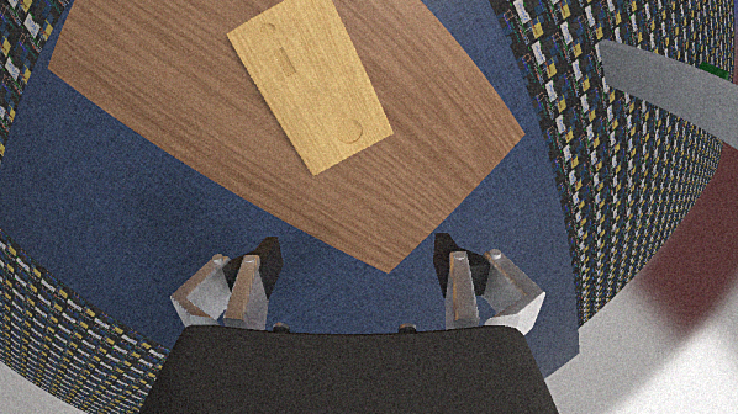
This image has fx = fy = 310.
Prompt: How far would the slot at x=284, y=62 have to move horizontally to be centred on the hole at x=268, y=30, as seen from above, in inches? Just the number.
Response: 1.2

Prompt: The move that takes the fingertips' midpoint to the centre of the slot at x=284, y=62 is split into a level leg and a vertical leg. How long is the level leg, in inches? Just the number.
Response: 2.8

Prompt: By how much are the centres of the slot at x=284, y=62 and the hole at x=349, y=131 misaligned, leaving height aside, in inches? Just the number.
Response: 3.3

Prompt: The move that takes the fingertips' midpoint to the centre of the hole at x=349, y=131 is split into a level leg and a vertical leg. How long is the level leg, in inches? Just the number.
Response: 1.0

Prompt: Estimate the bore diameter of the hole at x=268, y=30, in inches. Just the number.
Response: 0.5

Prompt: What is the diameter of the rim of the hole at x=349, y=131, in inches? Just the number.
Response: 0.9

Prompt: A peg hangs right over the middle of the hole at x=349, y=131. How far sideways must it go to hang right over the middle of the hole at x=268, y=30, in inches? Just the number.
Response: 4.4

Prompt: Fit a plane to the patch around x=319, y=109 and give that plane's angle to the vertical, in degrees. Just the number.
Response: 90

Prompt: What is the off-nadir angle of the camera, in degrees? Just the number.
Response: 36

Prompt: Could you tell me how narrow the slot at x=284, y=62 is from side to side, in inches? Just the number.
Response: 0.3

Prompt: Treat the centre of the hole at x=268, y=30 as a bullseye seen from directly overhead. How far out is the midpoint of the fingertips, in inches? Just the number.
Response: 4.0

